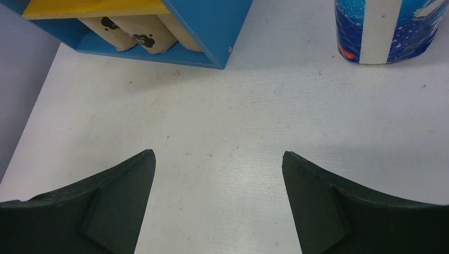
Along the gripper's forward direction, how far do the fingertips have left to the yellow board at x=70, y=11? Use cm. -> 34
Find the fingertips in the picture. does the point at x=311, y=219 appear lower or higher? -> lower
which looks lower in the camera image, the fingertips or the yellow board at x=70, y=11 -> the fingertips
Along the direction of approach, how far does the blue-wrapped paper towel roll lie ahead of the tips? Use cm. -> 14
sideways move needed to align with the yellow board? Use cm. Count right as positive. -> -27
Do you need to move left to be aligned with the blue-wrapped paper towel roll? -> no
